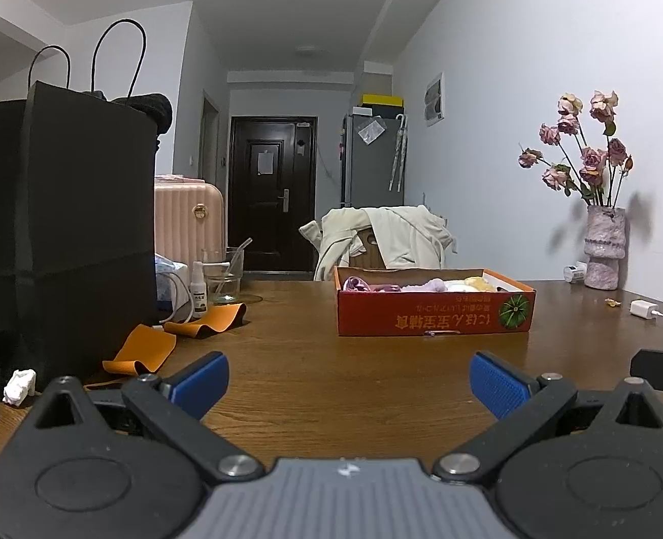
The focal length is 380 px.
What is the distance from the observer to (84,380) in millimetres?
353

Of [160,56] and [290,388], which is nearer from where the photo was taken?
[290,388]

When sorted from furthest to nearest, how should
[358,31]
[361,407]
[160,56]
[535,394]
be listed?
[358,31] > [160,56] > [361,407] > [535,394]

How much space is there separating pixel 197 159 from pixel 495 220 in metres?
2.91

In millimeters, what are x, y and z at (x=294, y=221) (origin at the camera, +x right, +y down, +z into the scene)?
(-502, -644, 5050)

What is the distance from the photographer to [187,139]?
3055 millimetres

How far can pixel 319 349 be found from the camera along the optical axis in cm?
51.2

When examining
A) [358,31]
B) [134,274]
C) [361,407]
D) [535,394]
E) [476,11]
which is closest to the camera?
[535,394]

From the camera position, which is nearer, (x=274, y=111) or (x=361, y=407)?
(x=361, y=407)

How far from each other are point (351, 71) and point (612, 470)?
16.771 ft

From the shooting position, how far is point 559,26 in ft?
3.37

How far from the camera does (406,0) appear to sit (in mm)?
2347

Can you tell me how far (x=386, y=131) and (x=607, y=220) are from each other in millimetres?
2683

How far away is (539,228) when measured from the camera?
1.35m

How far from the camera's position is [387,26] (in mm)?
2854

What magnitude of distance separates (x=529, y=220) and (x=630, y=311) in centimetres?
87.1

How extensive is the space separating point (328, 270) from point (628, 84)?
4.080 ft

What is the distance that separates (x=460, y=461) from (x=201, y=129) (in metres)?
3.97

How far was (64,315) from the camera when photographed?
1.074 ft

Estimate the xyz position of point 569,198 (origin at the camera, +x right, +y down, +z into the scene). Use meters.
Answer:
(0.844, -0.250, 1.144)

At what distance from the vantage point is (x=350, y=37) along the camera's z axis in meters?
3.37

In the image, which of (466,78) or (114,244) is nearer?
(114,244)

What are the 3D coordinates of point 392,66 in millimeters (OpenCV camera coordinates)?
(644, -2230, 3708)
